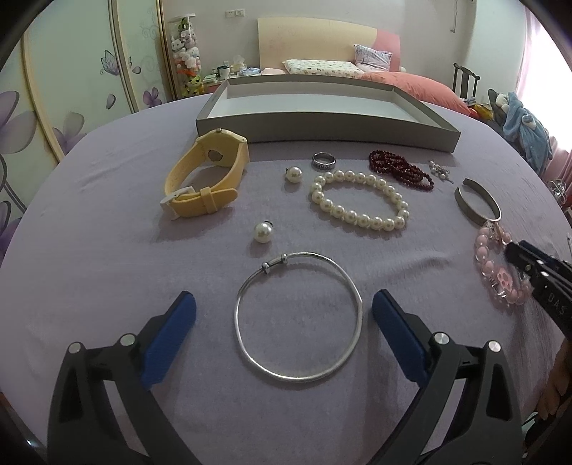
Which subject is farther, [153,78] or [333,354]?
[153,78]

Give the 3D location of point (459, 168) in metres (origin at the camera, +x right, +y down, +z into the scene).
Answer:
(0.223, -0.083, 0.206)

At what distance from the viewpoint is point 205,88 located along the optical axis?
1.542m

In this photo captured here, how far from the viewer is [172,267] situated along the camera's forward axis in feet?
0.422

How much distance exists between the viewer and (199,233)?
14.5 cm

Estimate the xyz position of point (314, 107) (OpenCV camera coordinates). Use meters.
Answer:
(0.043, -0.183, 0.282)

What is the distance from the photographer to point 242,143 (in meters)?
0.162

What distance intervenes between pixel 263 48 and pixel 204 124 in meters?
2.048

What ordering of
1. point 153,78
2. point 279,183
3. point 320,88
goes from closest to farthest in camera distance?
point 279,183 → point 320,88 → point 153,78

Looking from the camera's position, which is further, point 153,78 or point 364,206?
point 153,78

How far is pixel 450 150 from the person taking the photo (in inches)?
8.74

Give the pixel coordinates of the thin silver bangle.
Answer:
[299, 317]

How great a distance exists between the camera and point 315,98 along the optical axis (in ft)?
1.032

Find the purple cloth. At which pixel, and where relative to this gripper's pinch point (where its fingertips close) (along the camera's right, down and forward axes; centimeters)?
(107, 258), offset (-14.0, -1.5, 0.1)

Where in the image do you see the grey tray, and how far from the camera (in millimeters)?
[322, 123], 200 millimeters

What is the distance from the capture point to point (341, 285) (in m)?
0.122

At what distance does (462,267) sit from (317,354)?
0.125m

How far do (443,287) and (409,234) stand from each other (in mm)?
47

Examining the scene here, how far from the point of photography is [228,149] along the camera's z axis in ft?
0.565

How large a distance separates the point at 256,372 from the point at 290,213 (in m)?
0.106
